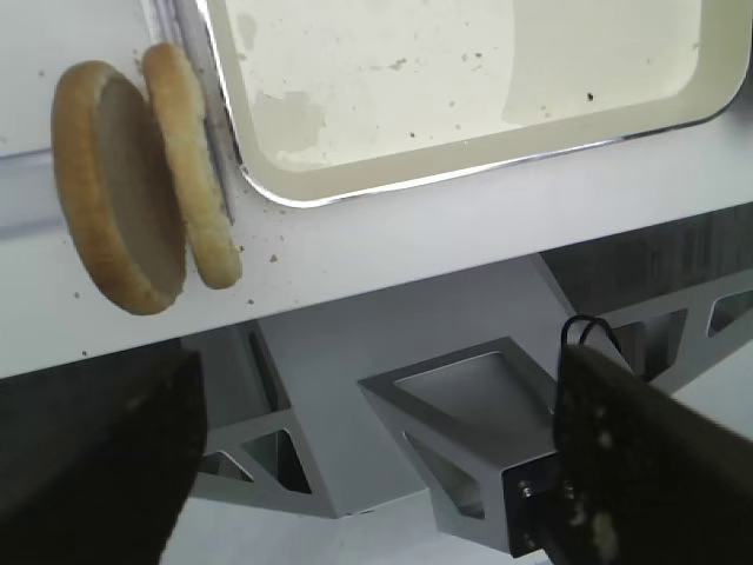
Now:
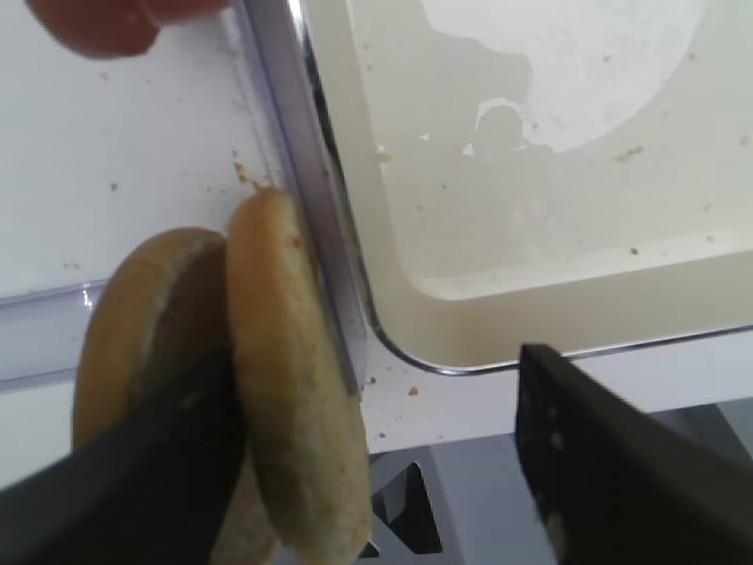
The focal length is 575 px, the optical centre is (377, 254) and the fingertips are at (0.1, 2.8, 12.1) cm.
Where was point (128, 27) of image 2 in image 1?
out of view
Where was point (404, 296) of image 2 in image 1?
[262, 163]
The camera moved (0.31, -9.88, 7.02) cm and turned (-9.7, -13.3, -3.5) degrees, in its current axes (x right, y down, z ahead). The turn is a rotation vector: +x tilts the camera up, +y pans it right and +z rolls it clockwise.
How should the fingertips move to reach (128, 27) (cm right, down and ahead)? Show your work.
In image 1: out of view, so can't triangulate
Depth by eye ≈ 10.1 cm
Right of the camera = (x − centre x) × depth ÷ focal length = (128 − 377) × 10.1 ÷ 575 = -4.4 cm
Down from the camera = (y − centre y) × depth ÷ focal length = (27 − 254) × 10.1 ÷ 575 = -4.0 cm
Offset = (right, down, depth) − fingertips = (-4.4, -4.0, 10.1) − (0.1, 2.8, 12.1) = (-4.5, -6.8, -2.0) cm
Would closing now pinch that exact spot? no
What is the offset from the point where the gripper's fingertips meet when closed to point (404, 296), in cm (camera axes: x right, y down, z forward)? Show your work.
In image 1: (262, 163)
Lens distortion: small
With the camera's turn undone = (262, 163) rotated by (9.7, 13.3, 3.5) degrees = (404, 59)
Parallax in y = 59 − 296 = -237 px
Pixels from centre = 59 − 254 = -195 px
Depth = (focal length × move down − pixels from centre × move ahead) ÷ parallax = (575 × (-9.88) − (-195) × 7.02) ÷ (-237) = (-5681 − (-1368.9)) ÷ (-237) = -4312.1 ÷ (-237) = 18.2 cm
Right of the camera = (x − centre x) × depth ÷ focal length = (404 − 377) × 18.2 ÷ 575 = 0.9 cm
Down from the camera = (y − centre y) × depth ÷ focal length = (296 − 254) × 18.2 ÷ 575 = 1.3 cm
Offset = (right, down, depth) − fingertips = (0.9, 1.3, 18.2) − (0.1, 2.8, 12.1) = (0.8, -1.5, 6.1) cm
Would closing now pinch that exact spot? no
